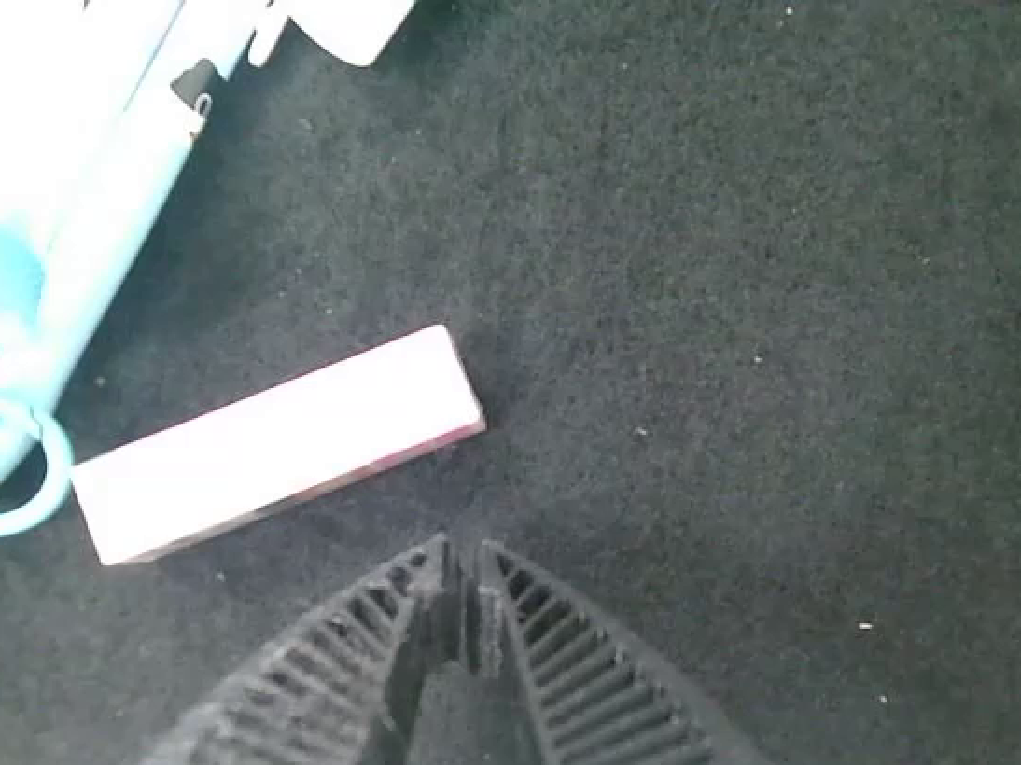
the pink eraser - width (cm): 2.0
object length the pink eraser (cm): 6.9
